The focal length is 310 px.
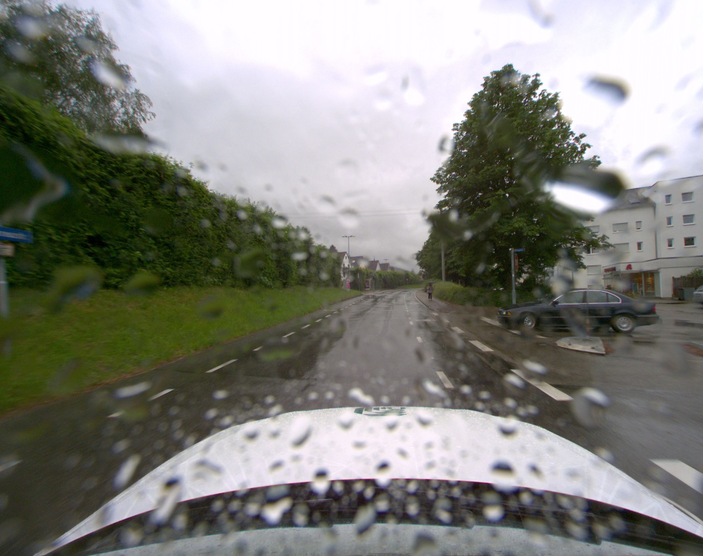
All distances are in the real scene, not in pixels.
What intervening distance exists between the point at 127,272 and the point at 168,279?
1775 millimetres

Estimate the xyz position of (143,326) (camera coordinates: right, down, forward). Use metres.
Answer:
(-5.16, 1.21, 8.28)

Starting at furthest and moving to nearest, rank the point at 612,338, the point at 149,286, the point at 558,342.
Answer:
the point at 149,286 > the point at 612,338 > the point at 558,342

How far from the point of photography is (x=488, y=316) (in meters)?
14.9

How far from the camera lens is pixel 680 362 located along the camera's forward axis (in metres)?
5.42

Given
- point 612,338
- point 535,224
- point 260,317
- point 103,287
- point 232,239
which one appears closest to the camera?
point 612,338

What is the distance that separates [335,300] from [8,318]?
21.4 m

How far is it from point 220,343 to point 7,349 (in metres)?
4.19

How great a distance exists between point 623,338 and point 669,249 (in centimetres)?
4573

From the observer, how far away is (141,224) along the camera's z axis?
34.2ft

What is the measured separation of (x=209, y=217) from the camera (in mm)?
14354

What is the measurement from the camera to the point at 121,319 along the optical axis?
315 inches

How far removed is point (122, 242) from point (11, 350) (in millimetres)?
5115

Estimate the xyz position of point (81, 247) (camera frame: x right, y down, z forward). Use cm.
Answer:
(-689, -76, 870)

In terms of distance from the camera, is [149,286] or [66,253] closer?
[66,253]

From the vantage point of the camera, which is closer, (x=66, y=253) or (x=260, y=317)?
(x=66, y=253)

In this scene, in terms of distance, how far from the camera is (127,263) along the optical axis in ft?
32.6

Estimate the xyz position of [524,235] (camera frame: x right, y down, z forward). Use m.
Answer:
(10.17, -2.44, 17.77)

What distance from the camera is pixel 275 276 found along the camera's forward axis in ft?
73.1

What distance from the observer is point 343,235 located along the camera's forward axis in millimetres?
45951

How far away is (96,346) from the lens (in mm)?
6762

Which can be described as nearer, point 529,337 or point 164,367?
point 164,367

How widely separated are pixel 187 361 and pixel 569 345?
28.8 feet
